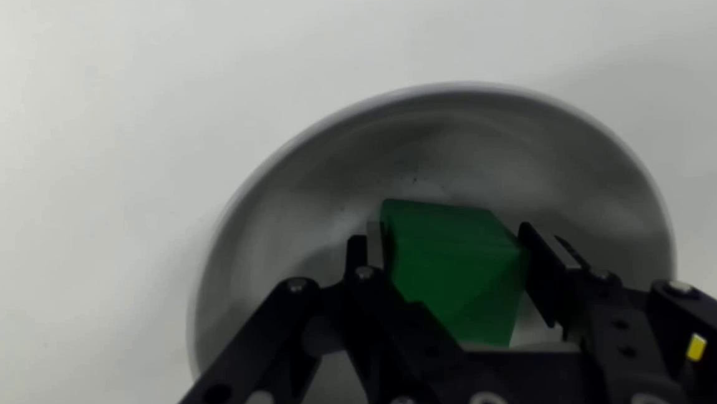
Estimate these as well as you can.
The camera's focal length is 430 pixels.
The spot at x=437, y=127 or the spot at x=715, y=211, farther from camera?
the spot at x=715, y=211
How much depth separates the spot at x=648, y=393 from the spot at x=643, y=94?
0.134 metres
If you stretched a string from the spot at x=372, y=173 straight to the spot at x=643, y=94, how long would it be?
0.139 metres
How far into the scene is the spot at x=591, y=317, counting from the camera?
0.096 metres
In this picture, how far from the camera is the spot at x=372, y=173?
0.192 metres
